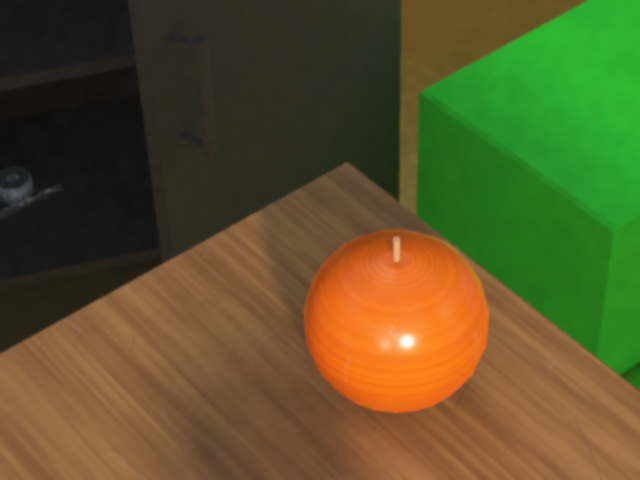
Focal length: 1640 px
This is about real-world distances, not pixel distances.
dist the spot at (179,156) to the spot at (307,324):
0.796 m.
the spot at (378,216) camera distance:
0.698 m.
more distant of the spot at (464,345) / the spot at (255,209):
The spot at (255,209).
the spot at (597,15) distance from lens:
1.677 m.
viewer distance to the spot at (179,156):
1.381 m.
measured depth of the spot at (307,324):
0.600 m.
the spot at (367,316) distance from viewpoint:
0.578 m.
